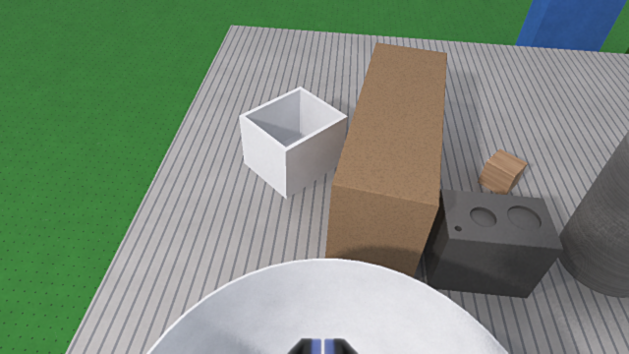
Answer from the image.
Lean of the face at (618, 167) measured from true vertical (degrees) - 1 deg
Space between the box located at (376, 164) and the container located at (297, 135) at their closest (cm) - 1.1 cm
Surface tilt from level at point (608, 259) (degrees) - 88 deg
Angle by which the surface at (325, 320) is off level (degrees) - 80 deg
